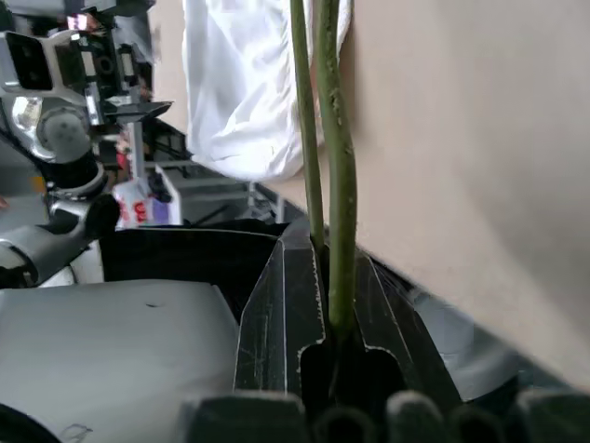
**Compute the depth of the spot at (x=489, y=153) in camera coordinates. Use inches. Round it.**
5 inches.

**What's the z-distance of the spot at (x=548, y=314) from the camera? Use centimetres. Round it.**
13 centimetres.

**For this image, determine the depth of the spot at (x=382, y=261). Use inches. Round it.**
8 inches.

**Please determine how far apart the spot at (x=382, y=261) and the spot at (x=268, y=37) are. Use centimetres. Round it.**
19 centimetres.

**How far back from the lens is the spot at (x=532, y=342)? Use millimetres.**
134 millimetres.

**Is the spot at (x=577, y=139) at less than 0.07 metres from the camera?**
Nope.

